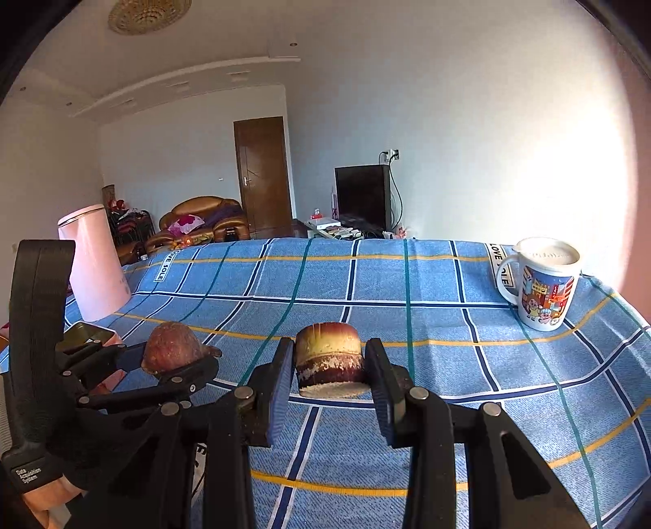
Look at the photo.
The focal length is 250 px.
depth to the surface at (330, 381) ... 97 millimeters
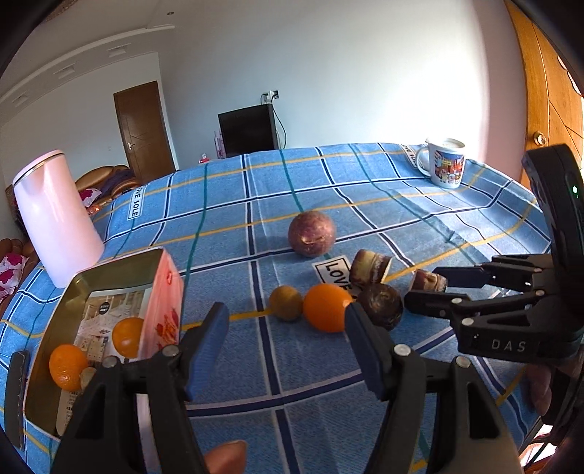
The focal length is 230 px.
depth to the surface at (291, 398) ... 119 millimeters
